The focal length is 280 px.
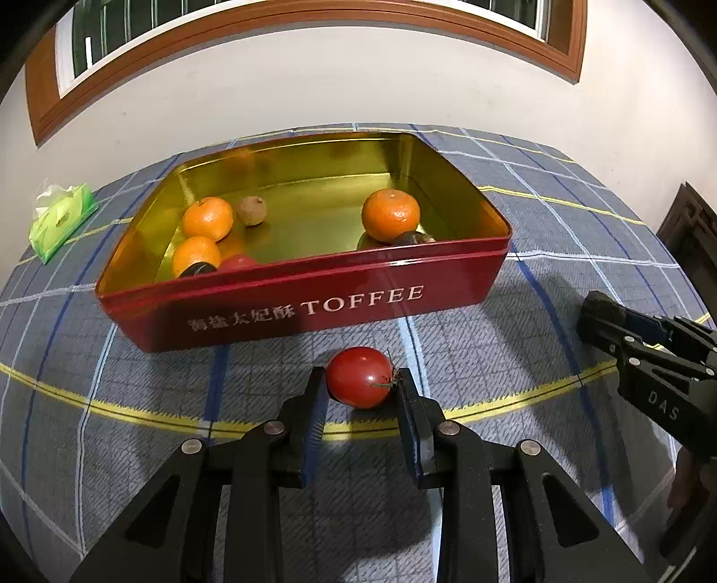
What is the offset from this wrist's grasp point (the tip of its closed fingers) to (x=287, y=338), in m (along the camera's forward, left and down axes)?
(0.014, 0.039, -0.016)

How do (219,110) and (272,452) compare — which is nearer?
(272,452)

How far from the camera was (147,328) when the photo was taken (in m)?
0.12

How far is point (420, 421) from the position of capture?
8.1cm

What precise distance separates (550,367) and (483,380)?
1.96 inches

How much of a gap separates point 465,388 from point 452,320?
42 millimetres

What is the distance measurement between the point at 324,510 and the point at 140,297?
0.13 m

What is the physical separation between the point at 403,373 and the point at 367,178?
216 millimetres

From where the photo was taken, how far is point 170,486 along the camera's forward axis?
0.157 feet

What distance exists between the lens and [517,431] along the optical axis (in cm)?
11.2

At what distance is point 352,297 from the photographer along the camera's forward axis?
0.13 metres

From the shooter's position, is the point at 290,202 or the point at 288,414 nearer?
the point at 288,414

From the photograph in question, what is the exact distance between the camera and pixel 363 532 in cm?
8.5

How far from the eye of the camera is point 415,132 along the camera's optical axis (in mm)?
391

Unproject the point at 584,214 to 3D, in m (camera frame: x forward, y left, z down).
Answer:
(0.263, -0.298, -0.119)

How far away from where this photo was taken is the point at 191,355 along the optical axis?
0.442 feet

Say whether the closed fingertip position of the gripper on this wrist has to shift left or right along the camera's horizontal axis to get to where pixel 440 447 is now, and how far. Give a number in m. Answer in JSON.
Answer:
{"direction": "right", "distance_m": 0.025}

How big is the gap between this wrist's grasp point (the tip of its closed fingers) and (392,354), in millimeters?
21

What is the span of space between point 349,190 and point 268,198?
0.251 feet

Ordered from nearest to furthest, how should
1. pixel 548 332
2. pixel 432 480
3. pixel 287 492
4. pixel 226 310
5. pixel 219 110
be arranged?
pixel 432 480 < pixel 287 492 < pixel 226 310 < pixel 548 332 < pixel 219 110

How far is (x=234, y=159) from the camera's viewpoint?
8.51 inches

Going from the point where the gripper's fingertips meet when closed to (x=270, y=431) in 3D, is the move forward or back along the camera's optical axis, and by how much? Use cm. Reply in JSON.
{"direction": "back", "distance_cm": 5.6}

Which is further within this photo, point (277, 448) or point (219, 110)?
point (219, 110)

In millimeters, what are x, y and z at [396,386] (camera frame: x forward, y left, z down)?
(111, -15, 34)

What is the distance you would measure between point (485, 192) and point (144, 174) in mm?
525

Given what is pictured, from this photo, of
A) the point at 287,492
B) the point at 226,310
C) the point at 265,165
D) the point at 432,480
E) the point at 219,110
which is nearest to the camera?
the point at 432,480

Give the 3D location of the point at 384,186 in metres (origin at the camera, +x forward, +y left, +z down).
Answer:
(0.254, -0.024, -0.115)
